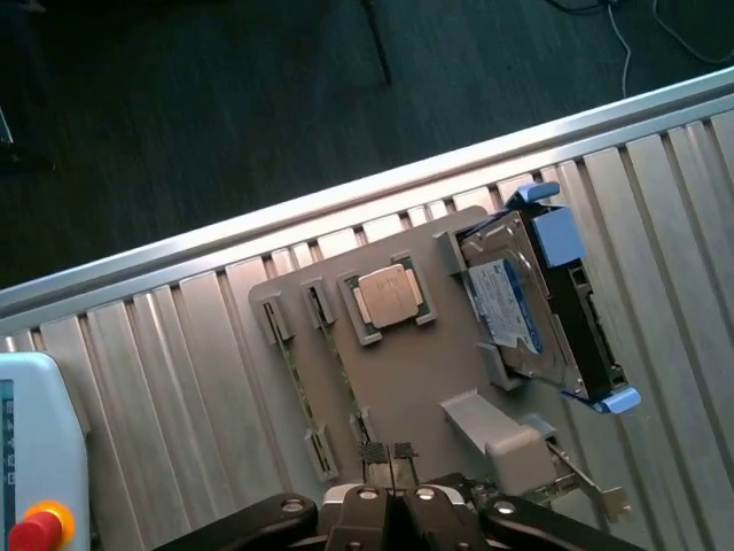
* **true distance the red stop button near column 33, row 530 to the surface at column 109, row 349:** 13 cm
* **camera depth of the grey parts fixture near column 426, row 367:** 37 cm
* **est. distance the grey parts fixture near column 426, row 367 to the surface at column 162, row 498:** 24 cm
